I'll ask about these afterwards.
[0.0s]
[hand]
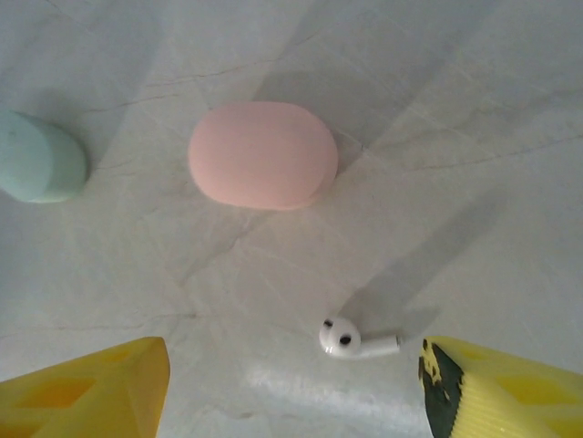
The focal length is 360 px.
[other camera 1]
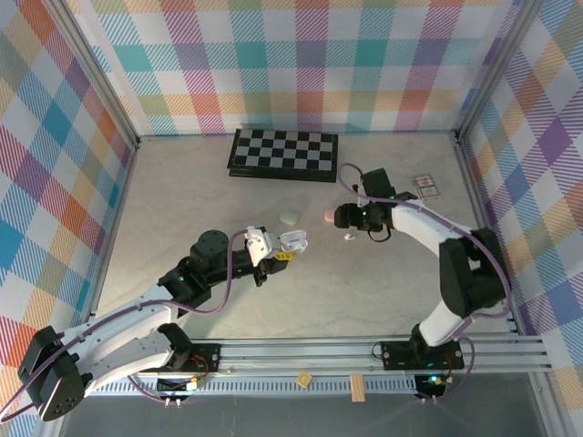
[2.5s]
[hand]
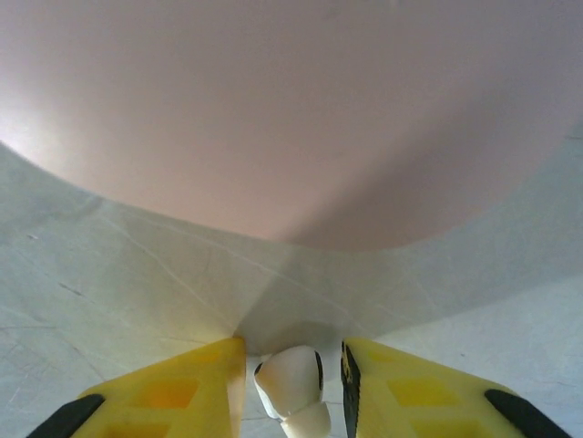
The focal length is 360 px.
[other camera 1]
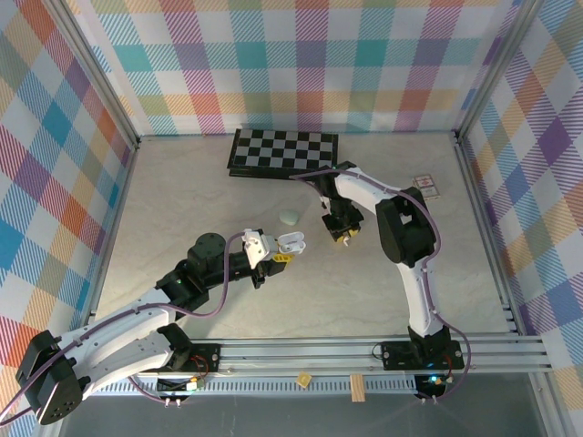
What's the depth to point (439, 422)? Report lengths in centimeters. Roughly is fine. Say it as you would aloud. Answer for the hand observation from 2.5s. Six centimetres
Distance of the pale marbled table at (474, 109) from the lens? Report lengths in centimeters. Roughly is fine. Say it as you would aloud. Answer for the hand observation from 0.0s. Thirteen centimetres
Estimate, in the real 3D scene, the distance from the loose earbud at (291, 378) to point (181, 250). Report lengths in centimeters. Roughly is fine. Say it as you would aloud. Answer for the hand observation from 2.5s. Five centimetres
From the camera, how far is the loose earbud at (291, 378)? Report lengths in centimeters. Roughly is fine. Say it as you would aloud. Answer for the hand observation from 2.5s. Nine centimetres
